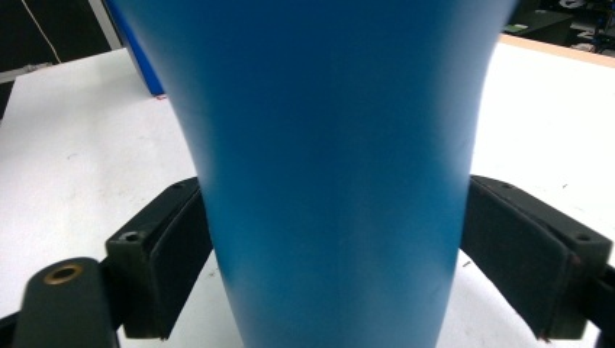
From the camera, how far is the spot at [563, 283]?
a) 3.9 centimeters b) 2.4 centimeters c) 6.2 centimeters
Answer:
c
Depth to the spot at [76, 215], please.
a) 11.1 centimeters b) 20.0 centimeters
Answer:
b
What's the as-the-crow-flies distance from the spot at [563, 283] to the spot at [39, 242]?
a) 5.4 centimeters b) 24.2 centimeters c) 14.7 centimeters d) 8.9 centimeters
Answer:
b
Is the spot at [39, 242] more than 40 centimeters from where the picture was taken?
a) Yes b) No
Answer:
b
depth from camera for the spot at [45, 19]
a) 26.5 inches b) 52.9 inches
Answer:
b
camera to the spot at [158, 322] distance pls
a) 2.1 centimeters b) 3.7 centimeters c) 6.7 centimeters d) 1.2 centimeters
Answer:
c
